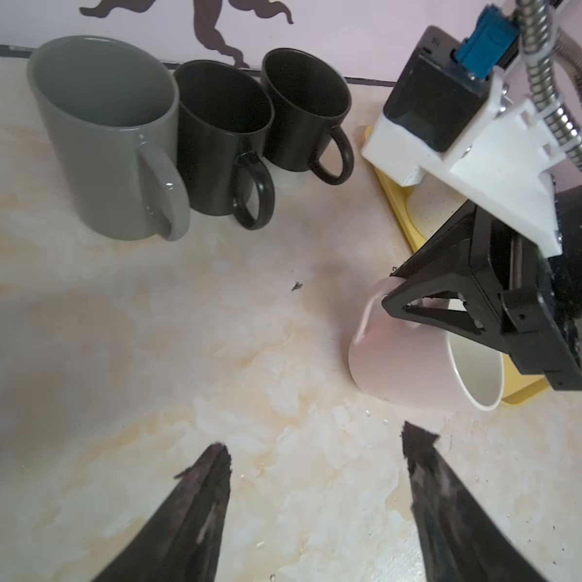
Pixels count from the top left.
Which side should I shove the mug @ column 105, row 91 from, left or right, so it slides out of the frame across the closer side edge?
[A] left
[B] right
[B] right
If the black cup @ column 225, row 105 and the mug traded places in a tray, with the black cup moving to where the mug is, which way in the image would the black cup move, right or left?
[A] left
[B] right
[A] left
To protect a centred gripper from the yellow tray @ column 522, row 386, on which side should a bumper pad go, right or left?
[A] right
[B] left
[A] right
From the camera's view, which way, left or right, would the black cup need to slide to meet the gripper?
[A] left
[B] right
[B] right
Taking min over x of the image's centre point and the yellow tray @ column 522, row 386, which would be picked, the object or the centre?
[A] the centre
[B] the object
[A] the centre
